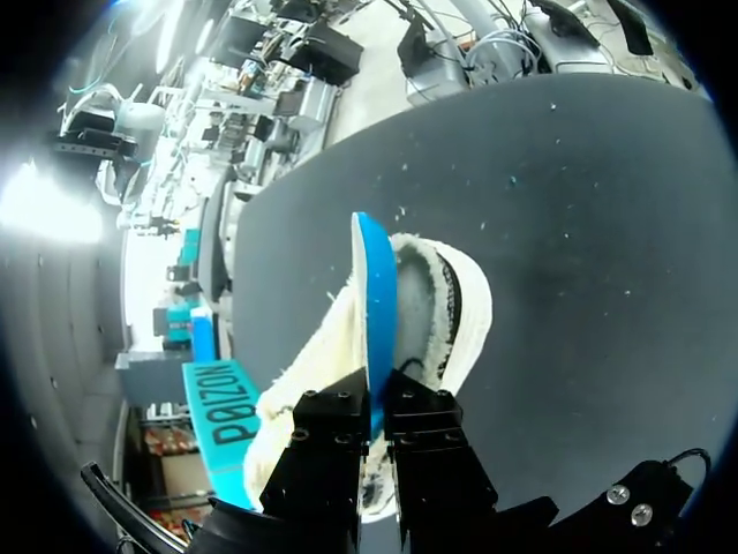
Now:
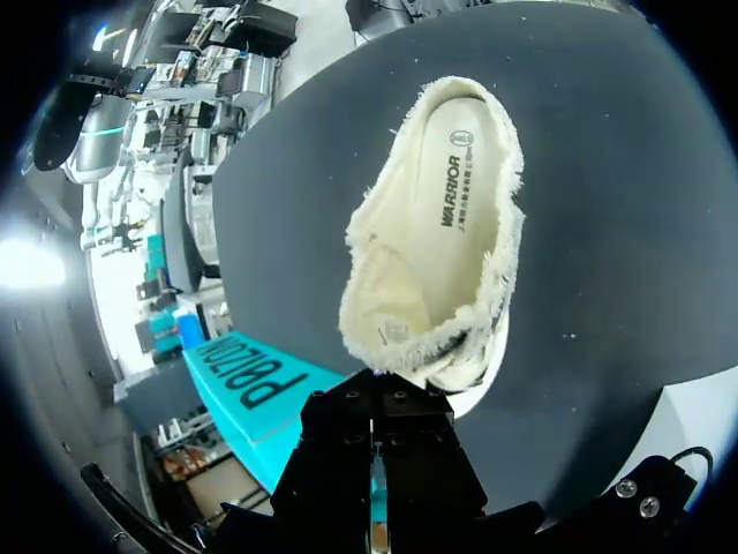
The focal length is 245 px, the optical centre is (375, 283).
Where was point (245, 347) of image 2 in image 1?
[235, 382]
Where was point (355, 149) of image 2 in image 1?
[336, 260]
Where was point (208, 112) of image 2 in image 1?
[265, 125]
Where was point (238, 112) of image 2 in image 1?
[293, 133]
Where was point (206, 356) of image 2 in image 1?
[201, 378]
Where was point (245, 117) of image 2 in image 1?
[299, 140]
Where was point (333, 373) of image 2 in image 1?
hidden
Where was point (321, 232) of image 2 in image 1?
[301, 325]
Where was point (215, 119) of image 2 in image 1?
[271, 134]
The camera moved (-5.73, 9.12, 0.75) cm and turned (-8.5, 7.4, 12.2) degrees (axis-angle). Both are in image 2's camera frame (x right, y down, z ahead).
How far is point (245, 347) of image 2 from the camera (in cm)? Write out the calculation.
Match in image 1: (235, 382)
Lens distortion: too large to triangulate
Depth ≈ 42.0 cm
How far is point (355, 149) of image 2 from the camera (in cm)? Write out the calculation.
Match in image 1: (336, 260)
Lens distortion: too large to triangulate
Depth ≈ 22.1 cm
